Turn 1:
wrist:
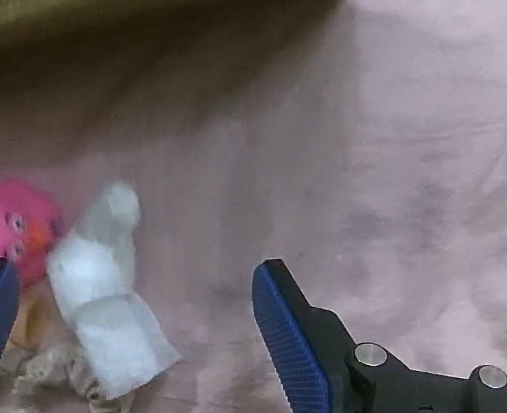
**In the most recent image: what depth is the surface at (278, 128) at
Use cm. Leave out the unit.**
15.5

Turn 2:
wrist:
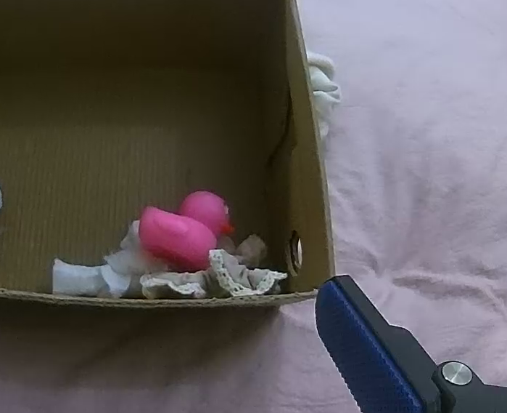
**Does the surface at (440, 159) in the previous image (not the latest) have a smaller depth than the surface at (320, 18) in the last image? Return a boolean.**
True

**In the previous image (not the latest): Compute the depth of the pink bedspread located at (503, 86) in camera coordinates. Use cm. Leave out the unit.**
14.1

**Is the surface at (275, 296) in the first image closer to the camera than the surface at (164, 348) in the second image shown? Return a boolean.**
True

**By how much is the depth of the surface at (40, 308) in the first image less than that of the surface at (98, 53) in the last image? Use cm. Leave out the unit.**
13.0

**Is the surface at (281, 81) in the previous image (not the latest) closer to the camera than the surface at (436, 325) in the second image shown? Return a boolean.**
True

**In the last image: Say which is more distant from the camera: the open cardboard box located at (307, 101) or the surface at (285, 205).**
surface at (285, 205)

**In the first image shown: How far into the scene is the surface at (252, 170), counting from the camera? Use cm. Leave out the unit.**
15.6

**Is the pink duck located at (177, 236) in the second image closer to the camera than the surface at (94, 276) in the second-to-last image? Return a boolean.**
False

